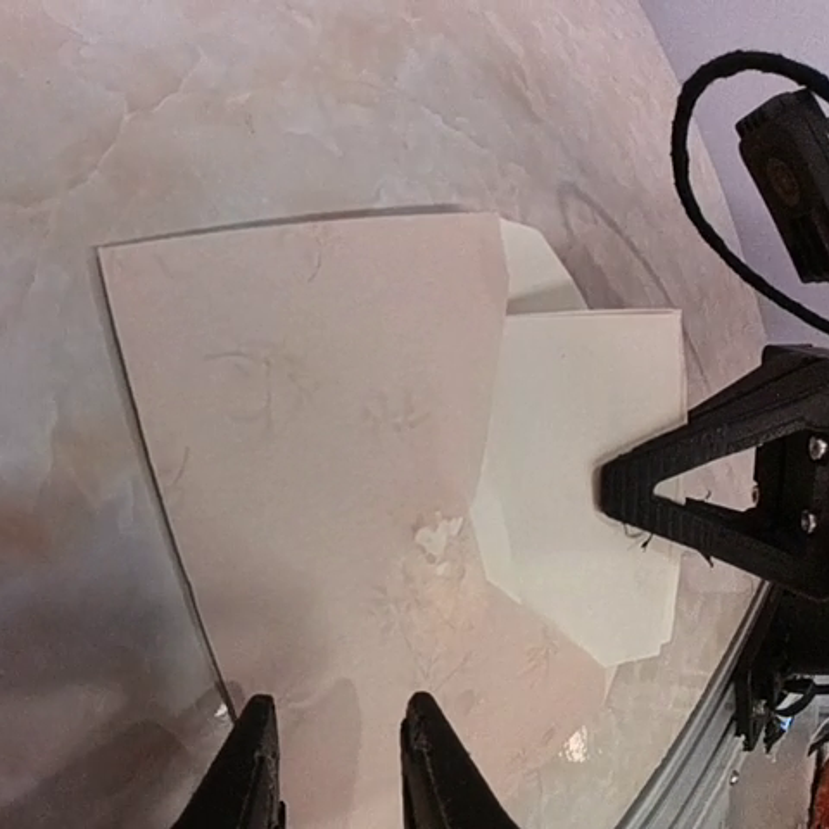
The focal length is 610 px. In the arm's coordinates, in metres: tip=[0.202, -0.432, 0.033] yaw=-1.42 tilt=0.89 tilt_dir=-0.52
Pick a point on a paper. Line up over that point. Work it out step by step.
Paper: at (310, 363)
Going straight down, the gripper lands at: (261, 688)
Error right in the picture ≈ 0.011 m
Error up in the picture ≈ 0.068 m
Picture right, in the arm's axes = (cos(yaw), sin(yaw)) = (cos(-1.42), sin(-1.42)) = (0.150, -0.989)
Picture up, in the arm's axes = (-sin(yaw), cos(yaw)) = (0.989, 0.150)
Move = error right × picture right + error up × picture up = 0.011 × (0.150, -0.989) + 0.068 × (0.989, 0.150) = (0.069, -0.001) m
Goal = tip + move = (0.202, -0.432) + (0.069, -0.001) = (0.271, -0.433) m
Length of the move = √(0.069² + (-0.001)²) = 0.069 m
Lined up to begin with (within 0.02 m)? 0.069 ≥ 0.02, so no
